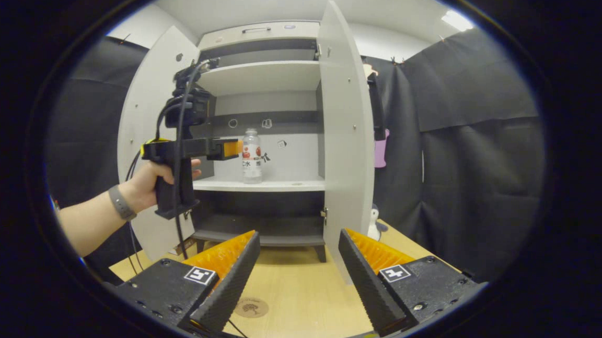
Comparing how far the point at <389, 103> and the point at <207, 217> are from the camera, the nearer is the point at <207, 217>.
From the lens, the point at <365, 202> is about 0.24 metres away.
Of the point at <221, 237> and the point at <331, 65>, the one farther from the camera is the point at <221, 237>.
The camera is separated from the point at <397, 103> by 0.94 metres.
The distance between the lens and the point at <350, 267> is 0.10 metres.
